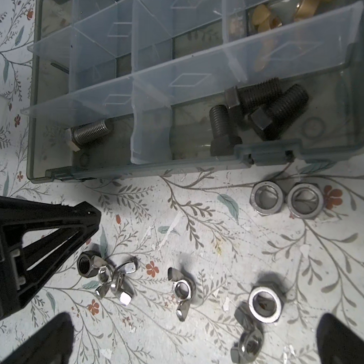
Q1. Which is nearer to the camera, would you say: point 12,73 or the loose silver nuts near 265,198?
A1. It looks like the loose silver nuts near 265,198 is nearer.

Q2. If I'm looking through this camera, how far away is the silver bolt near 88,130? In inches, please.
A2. About 10.6 in.

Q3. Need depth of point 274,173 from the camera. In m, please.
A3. Approximately 0.187 m.

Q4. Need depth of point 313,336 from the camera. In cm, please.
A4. 16.3 cm, roughly.

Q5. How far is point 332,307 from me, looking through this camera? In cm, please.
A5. It's about 15.9 cm away.

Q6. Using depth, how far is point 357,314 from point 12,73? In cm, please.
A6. roughly 50.4 cm

